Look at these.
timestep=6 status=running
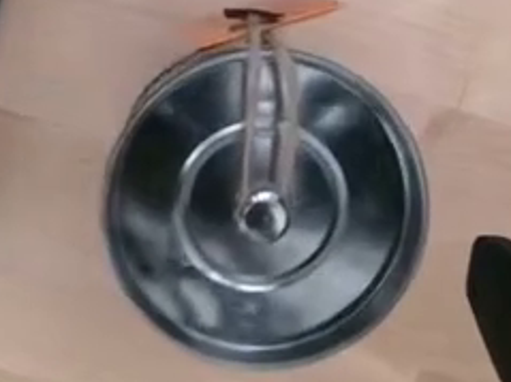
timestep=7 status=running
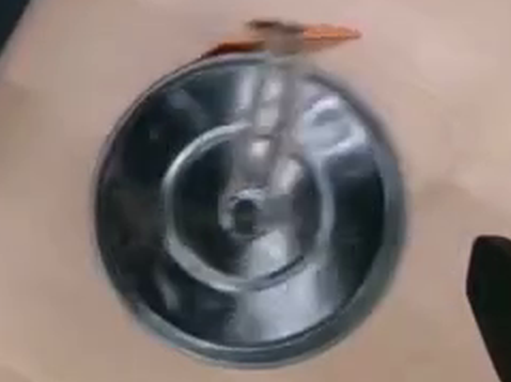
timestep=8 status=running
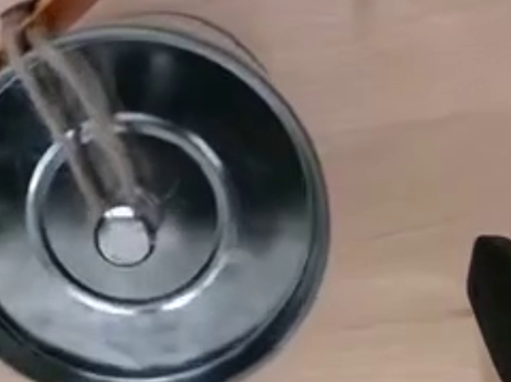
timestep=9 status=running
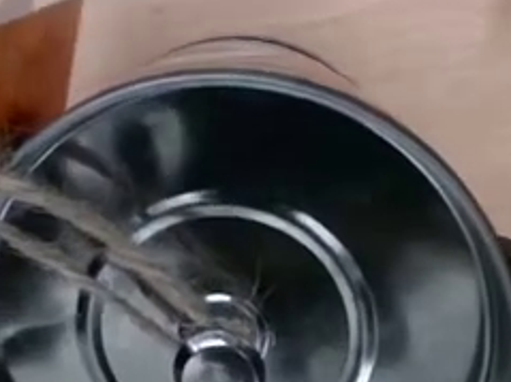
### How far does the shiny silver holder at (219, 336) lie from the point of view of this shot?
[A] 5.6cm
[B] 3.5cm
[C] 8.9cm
C

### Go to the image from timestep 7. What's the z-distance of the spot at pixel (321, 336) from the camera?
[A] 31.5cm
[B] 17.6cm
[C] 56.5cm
B

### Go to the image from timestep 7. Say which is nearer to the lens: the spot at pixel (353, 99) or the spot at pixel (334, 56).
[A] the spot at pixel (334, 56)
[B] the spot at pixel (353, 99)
B

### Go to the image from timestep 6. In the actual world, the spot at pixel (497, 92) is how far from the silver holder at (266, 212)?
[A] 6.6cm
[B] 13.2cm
B

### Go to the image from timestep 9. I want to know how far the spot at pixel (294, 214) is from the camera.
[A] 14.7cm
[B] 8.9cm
B

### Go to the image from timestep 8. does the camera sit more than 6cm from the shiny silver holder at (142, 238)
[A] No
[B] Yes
B

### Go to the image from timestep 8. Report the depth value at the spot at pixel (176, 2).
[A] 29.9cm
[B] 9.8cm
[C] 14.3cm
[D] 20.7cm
D

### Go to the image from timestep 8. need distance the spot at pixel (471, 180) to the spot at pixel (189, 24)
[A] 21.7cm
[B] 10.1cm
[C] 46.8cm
B

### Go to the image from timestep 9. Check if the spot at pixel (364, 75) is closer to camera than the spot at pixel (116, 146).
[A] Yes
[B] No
B

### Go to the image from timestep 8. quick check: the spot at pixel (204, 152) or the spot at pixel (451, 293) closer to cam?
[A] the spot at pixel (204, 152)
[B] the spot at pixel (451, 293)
A

